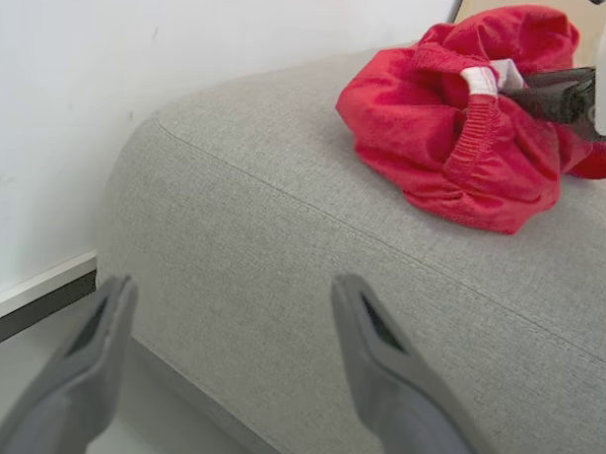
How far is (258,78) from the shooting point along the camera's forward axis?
52.3cm

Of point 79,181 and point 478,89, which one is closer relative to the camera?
point 478,89

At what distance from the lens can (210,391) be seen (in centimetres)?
44.2

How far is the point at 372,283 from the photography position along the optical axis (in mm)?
345

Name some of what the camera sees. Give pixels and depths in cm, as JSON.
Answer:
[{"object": "seat", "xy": [478, 329], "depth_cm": 32.6}, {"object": "clothing", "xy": [448, 141], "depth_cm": 35.5}]

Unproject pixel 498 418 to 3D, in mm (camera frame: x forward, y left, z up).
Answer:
(317, -122, -121)

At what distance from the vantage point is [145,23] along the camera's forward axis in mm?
541

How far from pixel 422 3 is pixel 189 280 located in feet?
3.669

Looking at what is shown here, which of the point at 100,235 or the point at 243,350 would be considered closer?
the point at 243,350

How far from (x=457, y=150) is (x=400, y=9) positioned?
94.2cm

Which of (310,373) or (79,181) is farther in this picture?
(79,181)

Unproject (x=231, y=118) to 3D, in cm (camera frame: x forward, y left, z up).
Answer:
(42.8, 6.4, 9.7)

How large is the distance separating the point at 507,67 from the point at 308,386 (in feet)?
0.889

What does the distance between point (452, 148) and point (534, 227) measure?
0.086 metres

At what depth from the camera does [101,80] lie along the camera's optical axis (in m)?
0.519

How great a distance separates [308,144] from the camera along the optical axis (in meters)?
0.409

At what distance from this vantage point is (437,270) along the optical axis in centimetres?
34.1

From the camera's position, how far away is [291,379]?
0.383m
